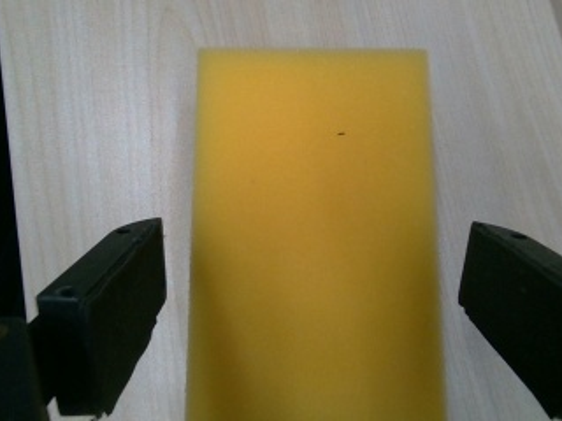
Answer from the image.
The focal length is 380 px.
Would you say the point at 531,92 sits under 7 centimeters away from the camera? No.
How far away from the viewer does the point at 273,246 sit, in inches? 4.2 inches.
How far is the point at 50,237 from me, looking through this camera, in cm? 14.0 centimeters.
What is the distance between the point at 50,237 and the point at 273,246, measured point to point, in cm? 9.0 centimeters.
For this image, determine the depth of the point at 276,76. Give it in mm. 114 millimeters.
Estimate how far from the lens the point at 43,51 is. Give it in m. 0.150 meters.
